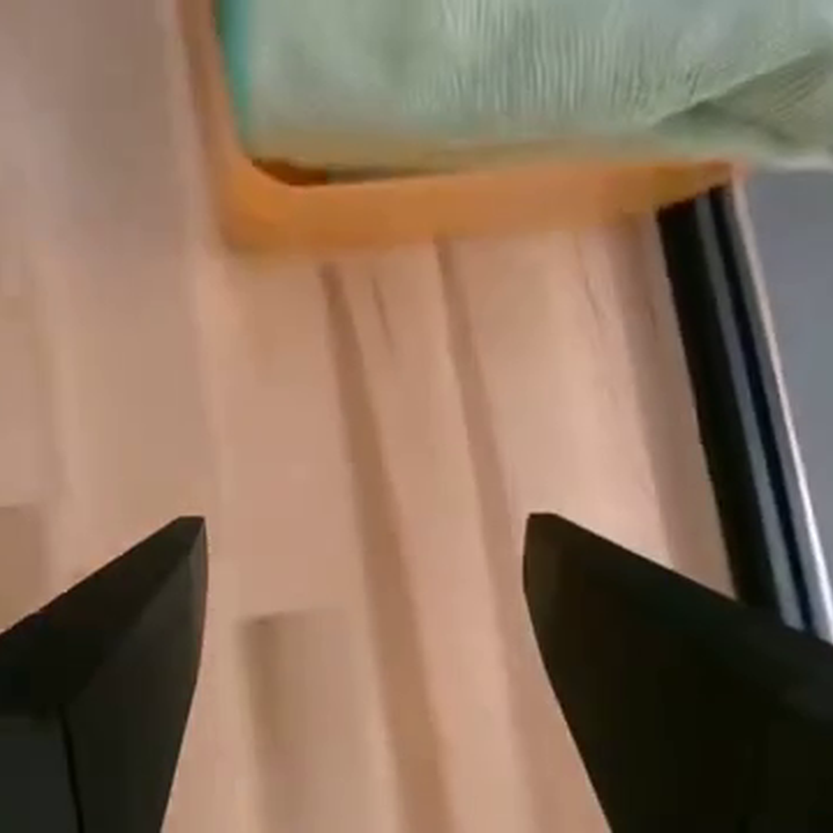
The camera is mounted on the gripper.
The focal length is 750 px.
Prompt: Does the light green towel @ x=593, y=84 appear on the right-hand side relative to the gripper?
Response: yes

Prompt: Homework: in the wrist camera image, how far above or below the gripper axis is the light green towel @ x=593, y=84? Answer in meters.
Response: 0.068 m up

